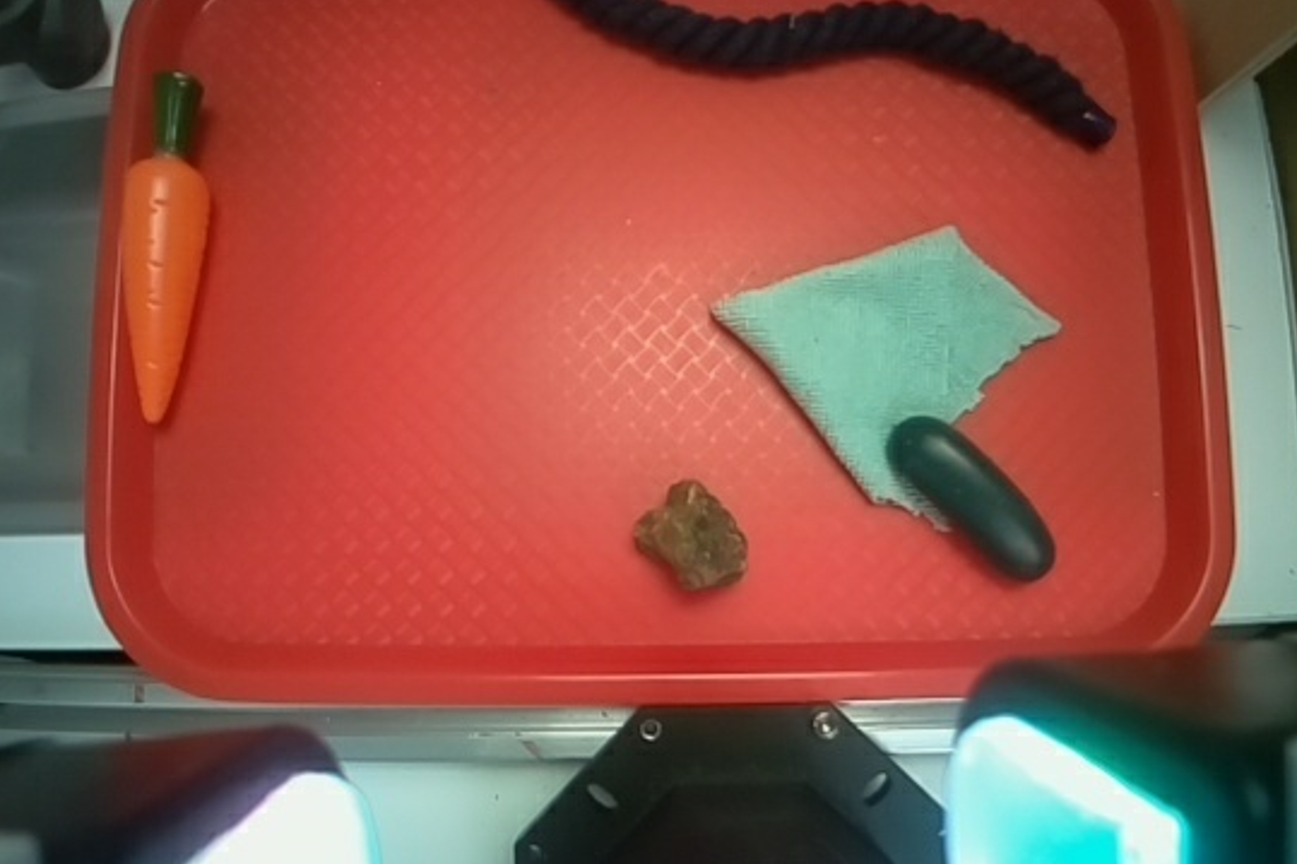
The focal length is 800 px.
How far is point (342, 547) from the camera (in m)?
0.284
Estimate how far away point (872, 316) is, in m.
0.288
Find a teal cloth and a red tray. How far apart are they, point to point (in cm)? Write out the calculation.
Teal cloth: pixel (891, 345), depth ~ 28.9 cm
Red tray: pixel (662, 655), depth ~ 28.1 cm
Gap in the image plane ~ 13.9 cm
Depth gap = 28.9 - 28.1 = 0.8 cm
Distance = sqrt(gap in the image plane**2 + depth gap**2) = sqrt(13.9**2 + 0.8**2) = 13.9 cm
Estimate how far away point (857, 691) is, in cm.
27.6
